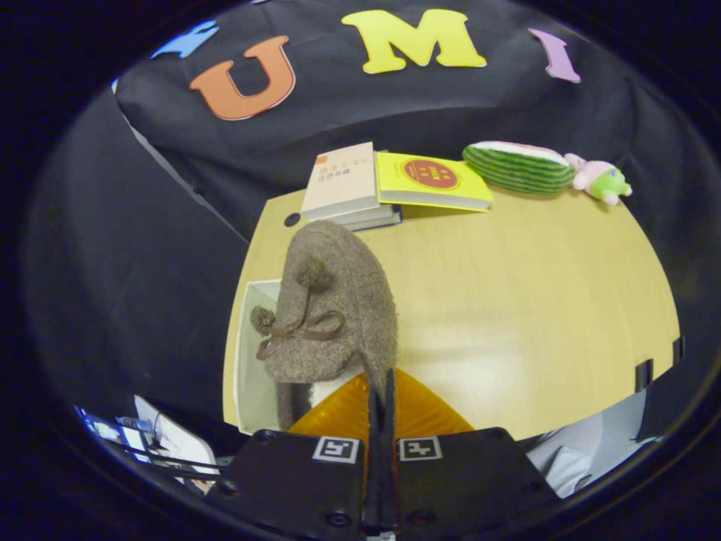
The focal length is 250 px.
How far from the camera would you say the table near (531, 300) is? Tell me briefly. Approximately 39.1 cm.
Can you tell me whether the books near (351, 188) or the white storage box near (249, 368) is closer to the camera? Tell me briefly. The white storage box is nearer.
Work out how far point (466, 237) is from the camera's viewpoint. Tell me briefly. 51.6 cm or so.
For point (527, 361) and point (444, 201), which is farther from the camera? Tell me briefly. Point (444, 201) is more distant.
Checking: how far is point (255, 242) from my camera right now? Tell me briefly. About 71.4 cm from the camera.
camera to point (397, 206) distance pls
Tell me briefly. Somewhere near 56.8 cm.
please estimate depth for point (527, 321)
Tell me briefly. The camera is 37.3 cm from point (527, 321).
